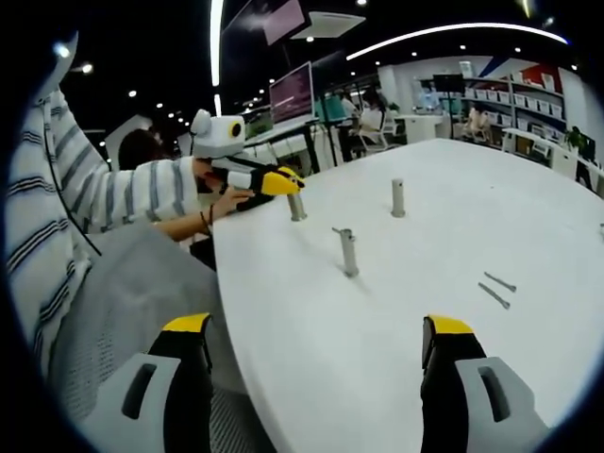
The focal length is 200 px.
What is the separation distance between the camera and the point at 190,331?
10.1cm

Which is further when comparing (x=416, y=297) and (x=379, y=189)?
(x=379, y=189)

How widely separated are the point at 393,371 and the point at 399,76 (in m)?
6.155

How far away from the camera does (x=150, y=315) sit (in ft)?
0.486

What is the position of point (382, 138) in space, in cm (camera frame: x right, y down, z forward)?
(87.8, -114.4, 218.0)

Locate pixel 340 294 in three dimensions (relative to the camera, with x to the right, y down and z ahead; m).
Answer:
(0.032, 0.073, 0.217)

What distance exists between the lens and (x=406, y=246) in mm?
255

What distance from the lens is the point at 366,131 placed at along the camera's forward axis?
2.214m

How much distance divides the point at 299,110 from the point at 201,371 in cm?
82.0

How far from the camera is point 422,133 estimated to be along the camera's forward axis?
2.704 m

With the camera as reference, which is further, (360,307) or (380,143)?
(380,143)

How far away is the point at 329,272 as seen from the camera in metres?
0.253

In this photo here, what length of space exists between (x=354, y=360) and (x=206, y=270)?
266mm

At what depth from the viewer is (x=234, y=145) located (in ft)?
0.883

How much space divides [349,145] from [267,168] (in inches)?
94.34

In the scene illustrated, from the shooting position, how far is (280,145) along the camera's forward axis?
2010 millimetres

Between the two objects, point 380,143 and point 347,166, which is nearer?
point 347,166

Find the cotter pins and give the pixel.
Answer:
(494, 295)
